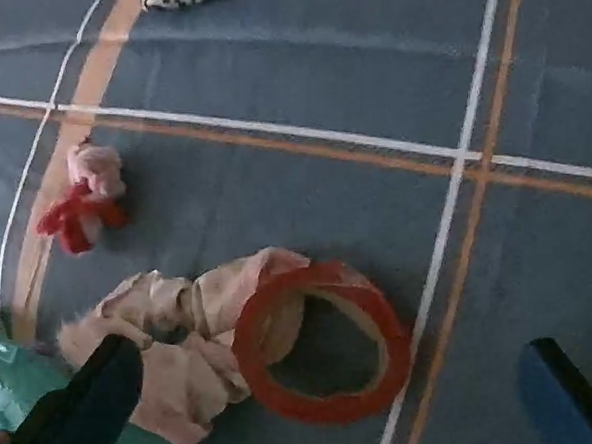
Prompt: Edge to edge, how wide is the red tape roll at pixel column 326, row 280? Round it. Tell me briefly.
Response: About 2in.

